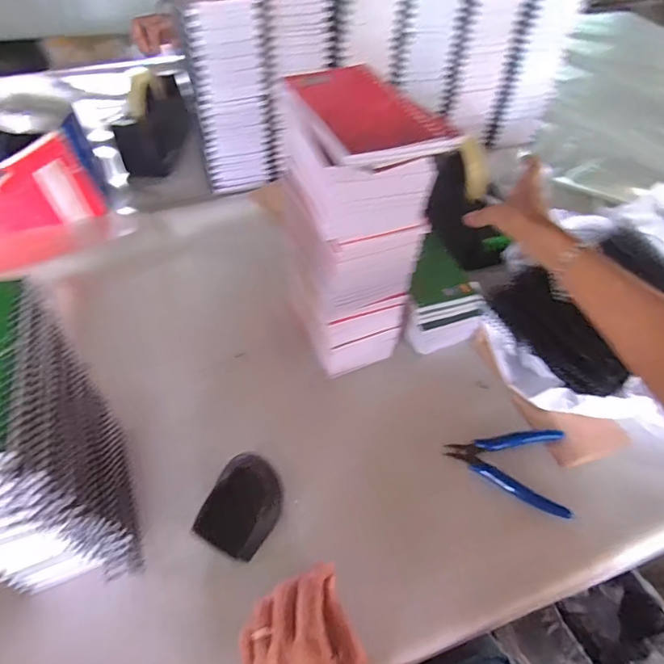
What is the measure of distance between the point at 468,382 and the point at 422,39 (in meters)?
0.495

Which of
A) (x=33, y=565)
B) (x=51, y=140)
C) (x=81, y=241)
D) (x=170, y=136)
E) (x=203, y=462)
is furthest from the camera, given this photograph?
(x=170, y=136)

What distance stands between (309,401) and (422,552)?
19.0 centimetres

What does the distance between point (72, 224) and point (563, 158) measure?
2.646ft

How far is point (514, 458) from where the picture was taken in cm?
48.3

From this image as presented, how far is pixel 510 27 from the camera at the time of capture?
0.684 meters

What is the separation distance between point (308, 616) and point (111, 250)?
0.522 m

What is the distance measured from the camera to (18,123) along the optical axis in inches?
24.77

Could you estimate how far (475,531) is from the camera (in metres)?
0.460

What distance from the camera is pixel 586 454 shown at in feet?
1.578

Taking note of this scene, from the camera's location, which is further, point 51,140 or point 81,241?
point 81,241

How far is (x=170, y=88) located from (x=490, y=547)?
81.4 cm

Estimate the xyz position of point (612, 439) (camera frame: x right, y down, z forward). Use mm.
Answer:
(291, 111, 487)

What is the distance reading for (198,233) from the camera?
2.220 feet

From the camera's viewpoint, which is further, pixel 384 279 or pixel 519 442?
pixel 519 442

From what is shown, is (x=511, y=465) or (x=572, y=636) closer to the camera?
(x=511, y=465)

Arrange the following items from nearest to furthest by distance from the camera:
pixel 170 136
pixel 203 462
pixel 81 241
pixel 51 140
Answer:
1. pixel 203 462
2. pixel 51 140
3. pixel 81 241
4. pixel 170 136

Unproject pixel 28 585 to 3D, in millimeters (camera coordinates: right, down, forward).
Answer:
(-243, 203, 378)

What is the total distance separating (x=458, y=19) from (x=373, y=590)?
28.75 inches

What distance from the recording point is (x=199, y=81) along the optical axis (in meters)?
0.598

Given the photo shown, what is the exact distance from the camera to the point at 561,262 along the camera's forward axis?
1.435 ft

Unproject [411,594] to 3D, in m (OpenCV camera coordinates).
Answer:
(0.075, 0.247, 0.443)

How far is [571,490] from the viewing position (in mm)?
462
